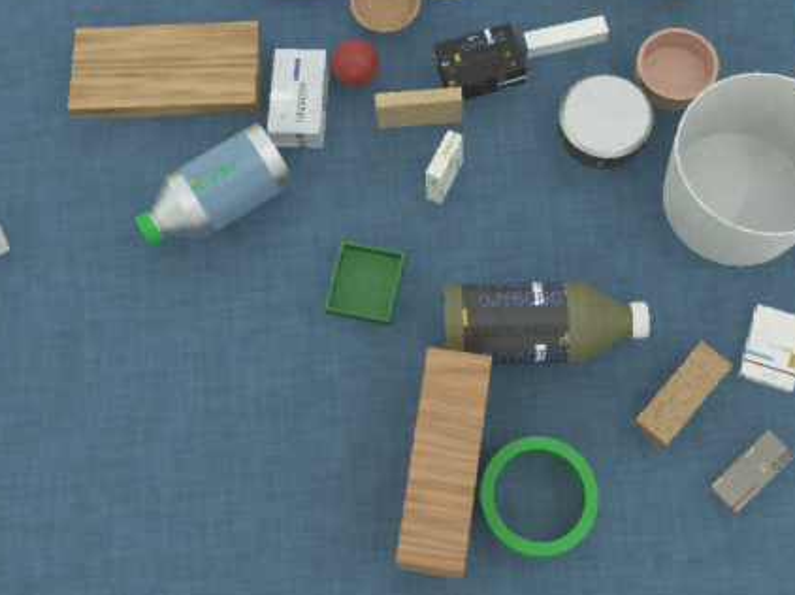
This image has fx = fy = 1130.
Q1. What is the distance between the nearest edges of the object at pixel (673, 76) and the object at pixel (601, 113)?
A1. ~6 mm

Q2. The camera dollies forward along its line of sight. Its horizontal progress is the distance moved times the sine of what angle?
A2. ~16 deg

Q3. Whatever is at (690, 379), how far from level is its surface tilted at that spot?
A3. ~0 deg

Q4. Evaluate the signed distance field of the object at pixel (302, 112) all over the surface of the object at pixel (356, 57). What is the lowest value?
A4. ~6 mm

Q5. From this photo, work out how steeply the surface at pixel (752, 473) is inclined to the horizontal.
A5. ~0 deg

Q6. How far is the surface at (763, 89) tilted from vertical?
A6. ~4 deg

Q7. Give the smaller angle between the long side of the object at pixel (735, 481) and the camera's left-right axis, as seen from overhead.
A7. ~42 deg

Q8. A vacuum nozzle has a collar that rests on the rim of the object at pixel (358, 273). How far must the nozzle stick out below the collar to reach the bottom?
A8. ~12 mm

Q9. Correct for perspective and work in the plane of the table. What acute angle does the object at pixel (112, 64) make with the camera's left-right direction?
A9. ~1 deg

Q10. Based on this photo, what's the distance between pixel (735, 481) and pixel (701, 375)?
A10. ~90 mm

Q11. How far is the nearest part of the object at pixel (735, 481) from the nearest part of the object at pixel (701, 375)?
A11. ~47 mm

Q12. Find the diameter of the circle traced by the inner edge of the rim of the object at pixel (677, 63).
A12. ~67 mm

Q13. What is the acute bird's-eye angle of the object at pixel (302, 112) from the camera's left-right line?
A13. ~87 deg

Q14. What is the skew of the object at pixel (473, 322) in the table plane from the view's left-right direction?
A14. ~1 deg

